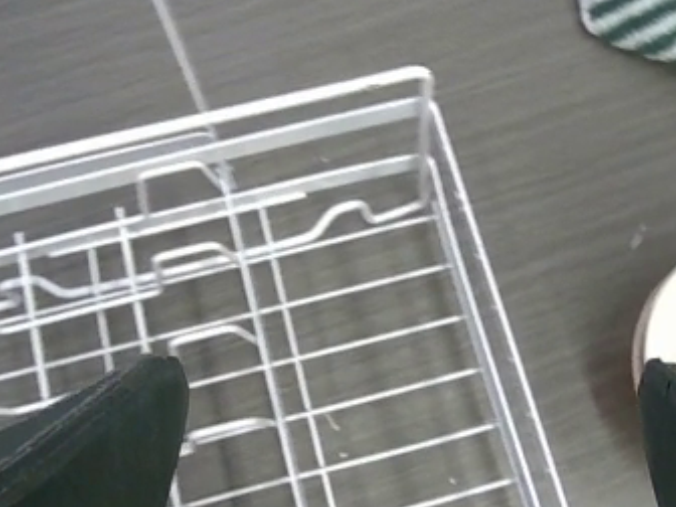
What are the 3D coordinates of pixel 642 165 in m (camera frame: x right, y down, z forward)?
(0.170, -0.049, 0.426)

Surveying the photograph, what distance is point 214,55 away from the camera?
47.7cm

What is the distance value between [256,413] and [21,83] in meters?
0.242

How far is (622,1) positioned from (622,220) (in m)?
0.124

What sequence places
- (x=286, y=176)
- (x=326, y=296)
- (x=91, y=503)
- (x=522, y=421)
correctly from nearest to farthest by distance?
(x=91, y=503) < (x=522, y=421) < (x=326, y=296) < (x=286, y=176)

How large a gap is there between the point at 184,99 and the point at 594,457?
0.300 meters

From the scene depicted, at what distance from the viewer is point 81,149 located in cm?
30.0

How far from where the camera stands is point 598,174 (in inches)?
16.83

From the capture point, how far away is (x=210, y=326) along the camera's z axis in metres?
0.418

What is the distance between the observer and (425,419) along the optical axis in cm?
39.4

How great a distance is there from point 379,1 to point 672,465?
15.79 inches

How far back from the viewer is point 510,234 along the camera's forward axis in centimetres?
42.1

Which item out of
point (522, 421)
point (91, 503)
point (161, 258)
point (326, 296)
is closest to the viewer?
point (91, 503)

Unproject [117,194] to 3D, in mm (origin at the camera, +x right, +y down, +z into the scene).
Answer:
(-118, -32, 444)

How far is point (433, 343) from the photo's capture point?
40.6cm

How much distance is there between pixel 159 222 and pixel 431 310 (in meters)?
0.143

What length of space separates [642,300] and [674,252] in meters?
0.033

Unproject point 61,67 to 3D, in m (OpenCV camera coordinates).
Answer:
(-0.160, -0.108, 0.484)

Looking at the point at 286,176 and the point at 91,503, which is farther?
the point at 286,176

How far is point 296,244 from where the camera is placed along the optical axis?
0.400 metres

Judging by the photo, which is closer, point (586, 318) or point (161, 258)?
point (161, 258)

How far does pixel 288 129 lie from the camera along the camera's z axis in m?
0.333
